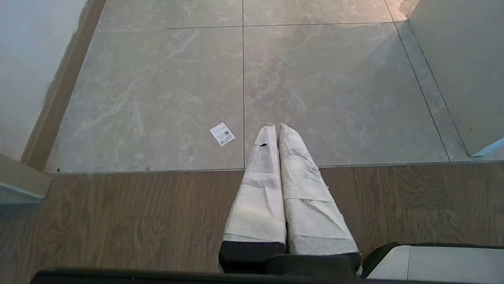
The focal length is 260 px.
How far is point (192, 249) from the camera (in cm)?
66.5
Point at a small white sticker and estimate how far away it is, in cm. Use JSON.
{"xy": [222, 134], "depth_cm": 82.6}
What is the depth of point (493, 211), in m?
0.702
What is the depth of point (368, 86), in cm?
90.3
